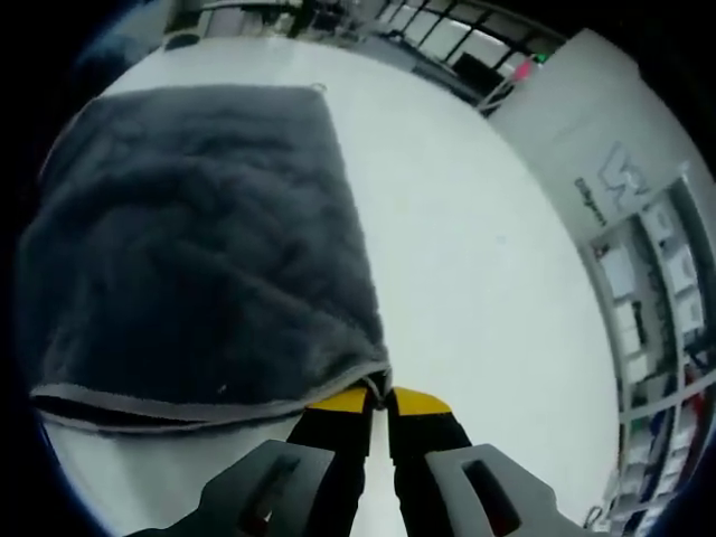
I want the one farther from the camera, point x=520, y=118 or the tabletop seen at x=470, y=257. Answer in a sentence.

The farther one is point x=520, y=118.

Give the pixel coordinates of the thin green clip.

This image doesn't seem to have a thin green clip in it.

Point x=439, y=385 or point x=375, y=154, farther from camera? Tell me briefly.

Point x=375, y=154, I'd say.

